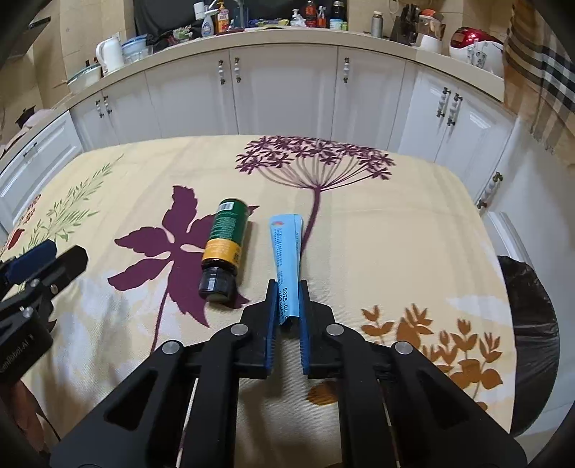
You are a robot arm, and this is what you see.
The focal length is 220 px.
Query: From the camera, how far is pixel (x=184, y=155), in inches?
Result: 9.5 in
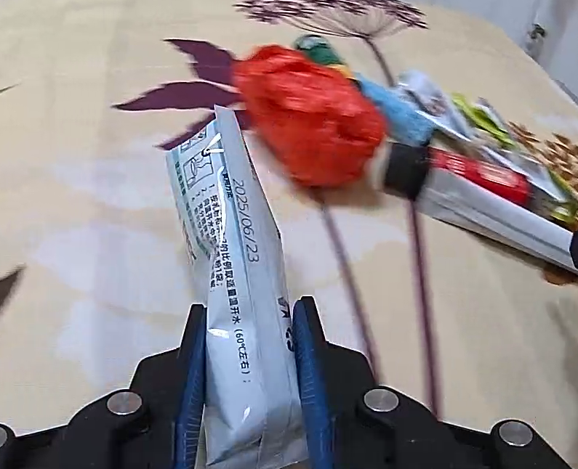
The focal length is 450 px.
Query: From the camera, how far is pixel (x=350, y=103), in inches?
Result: 6.7 in
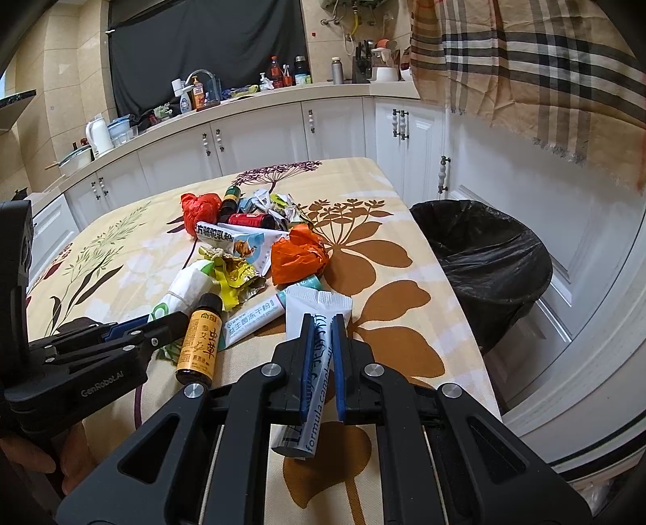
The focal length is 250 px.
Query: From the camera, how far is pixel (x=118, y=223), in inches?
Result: 15.4 in
